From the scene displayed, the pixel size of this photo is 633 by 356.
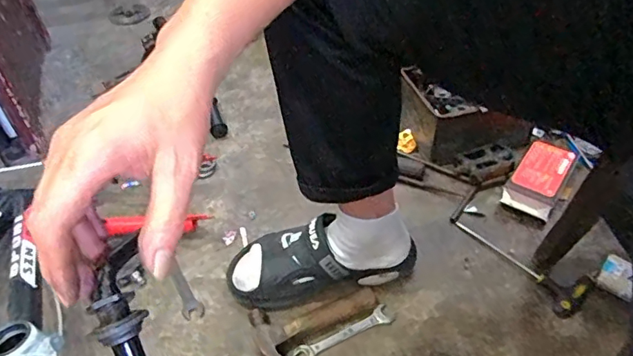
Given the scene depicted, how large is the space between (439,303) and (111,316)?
52.1 cm

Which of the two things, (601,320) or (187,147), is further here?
(601,320)

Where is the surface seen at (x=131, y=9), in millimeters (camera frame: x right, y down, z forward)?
(-508, -461, 1390)

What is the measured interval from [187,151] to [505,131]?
753mm

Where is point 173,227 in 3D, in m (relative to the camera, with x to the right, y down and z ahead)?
(-0.082, 0.028, 0.289)

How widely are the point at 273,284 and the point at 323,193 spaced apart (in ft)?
0.58

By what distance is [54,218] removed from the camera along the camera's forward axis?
0.26 m

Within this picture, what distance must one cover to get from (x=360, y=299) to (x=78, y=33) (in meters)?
1.09

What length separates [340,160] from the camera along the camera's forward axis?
56.8 cm

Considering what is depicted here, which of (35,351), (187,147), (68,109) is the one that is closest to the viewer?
(187,147)

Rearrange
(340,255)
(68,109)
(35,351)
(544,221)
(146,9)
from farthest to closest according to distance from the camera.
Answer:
1. (146,9)
2. (68,109)
3. (544,221)
4. (340,255)
5. (35,351)

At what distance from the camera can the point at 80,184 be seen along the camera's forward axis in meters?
0.27

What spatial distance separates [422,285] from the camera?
73.8cm

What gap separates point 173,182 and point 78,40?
1217 millimetres

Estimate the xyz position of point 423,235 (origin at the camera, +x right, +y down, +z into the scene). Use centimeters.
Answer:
(17.0, 9.1, 80.7)

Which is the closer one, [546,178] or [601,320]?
[601,320]

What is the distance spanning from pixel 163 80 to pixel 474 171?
66.7cm

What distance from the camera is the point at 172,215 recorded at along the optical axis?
0.29 metres

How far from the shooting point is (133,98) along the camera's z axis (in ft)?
0.96

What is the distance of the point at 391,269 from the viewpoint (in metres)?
0.72

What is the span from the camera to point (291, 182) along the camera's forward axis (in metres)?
0.90

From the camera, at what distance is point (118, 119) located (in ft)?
0.92

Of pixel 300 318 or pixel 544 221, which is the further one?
pixel 544 221
